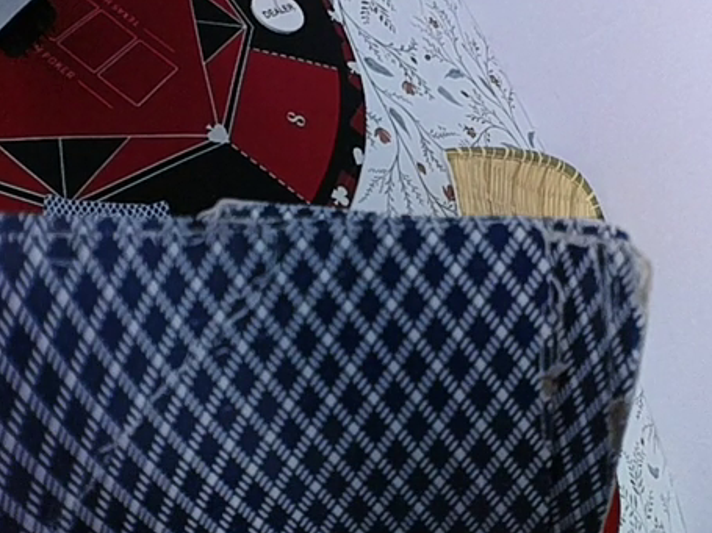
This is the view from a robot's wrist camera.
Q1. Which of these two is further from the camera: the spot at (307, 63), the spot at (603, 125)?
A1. the spot at (603, 125)

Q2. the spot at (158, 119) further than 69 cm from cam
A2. nope

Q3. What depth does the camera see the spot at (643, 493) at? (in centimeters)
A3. 44.4 cm

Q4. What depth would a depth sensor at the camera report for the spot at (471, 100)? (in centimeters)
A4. 50.4 cm

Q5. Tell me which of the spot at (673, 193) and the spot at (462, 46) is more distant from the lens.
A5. the spot at (462, 46)

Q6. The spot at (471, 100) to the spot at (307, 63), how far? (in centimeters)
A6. 19.0 cm

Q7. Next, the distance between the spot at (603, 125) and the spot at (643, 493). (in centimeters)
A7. 37.5 cm

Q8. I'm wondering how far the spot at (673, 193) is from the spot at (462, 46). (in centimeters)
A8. 27.3 cm

